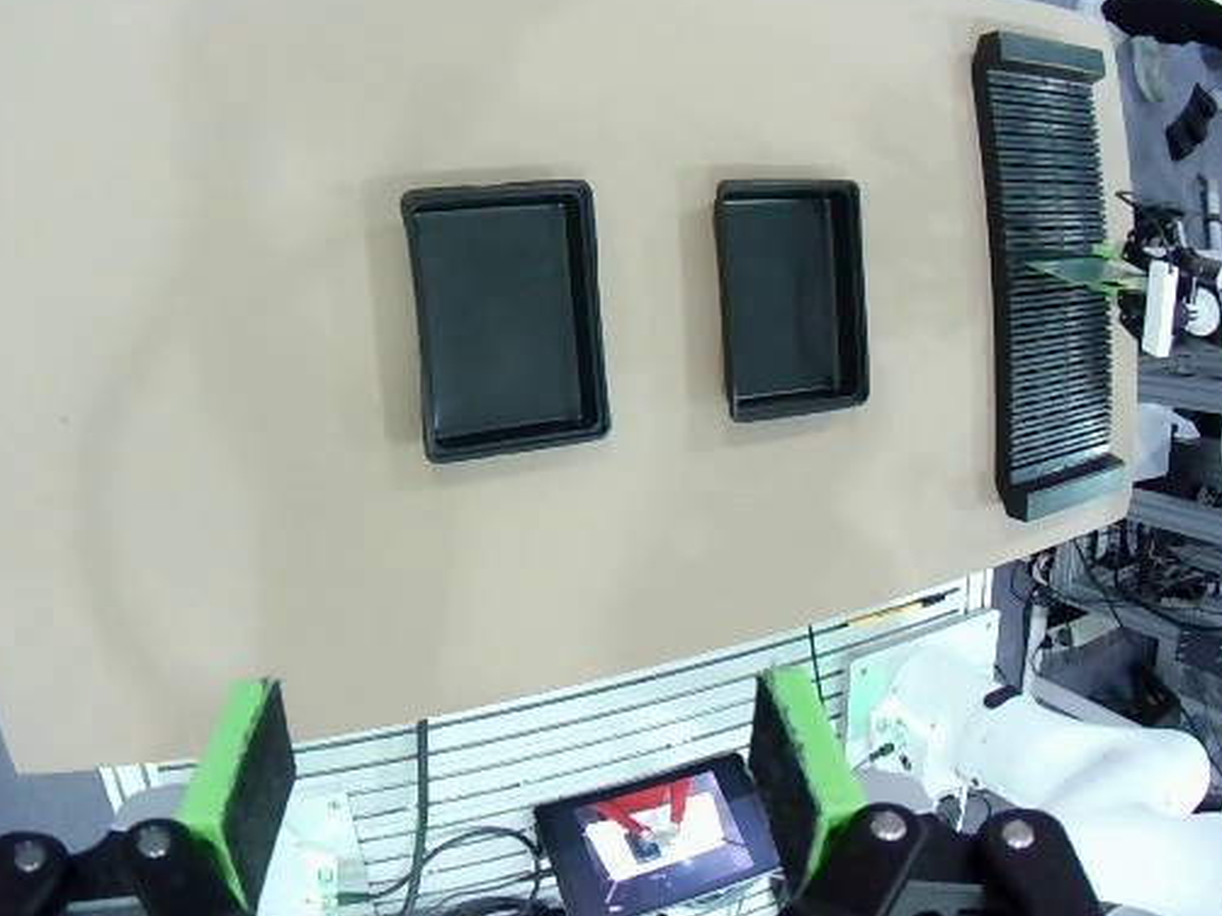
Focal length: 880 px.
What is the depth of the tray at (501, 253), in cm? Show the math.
True size: about 18.9 cm
Edges: (495, 187), (520, 451)
Size in the image = sqrt((520 - 495)^2 + (451 - 187)^2) = 265 px
Depth = focal length * true size / size in the image = 880 * 18.9 / 265 = 62.8 cm
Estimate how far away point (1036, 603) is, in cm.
202.2
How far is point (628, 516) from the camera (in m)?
0.693
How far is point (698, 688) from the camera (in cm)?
89.8
